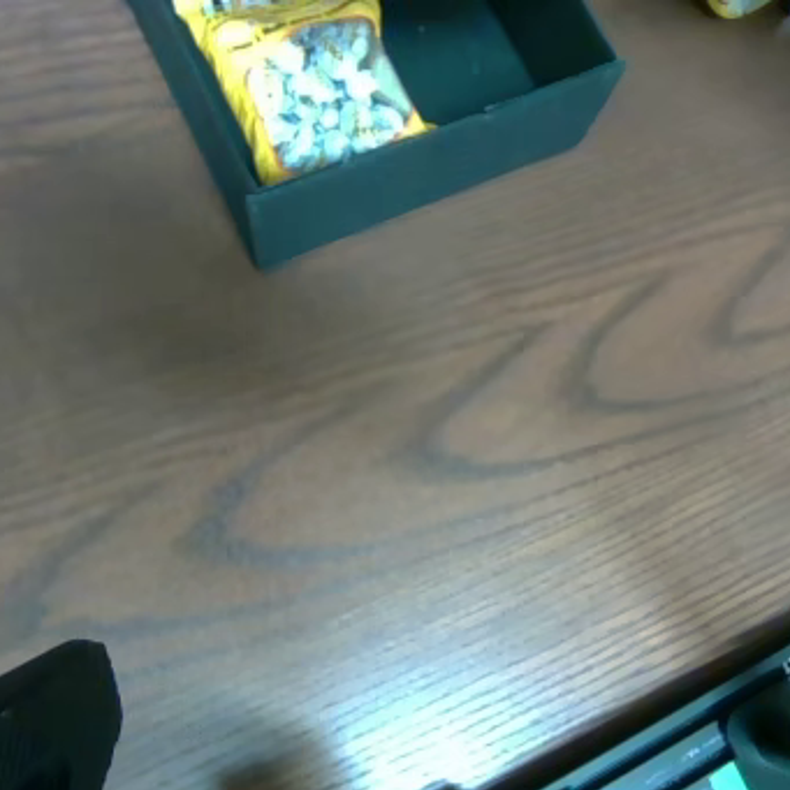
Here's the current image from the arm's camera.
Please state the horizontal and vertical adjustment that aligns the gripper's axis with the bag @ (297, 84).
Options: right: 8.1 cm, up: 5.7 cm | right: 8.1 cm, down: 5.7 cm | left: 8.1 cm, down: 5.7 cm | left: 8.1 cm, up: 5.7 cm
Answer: left: 8.1 cm, up: 5.7 cm
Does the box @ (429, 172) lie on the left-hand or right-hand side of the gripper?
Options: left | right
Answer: left
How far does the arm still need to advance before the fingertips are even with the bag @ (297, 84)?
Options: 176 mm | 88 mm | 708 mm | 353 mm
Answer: 353 mm
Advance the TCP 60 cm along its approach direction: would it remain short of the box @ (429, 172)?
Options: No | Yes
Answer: No
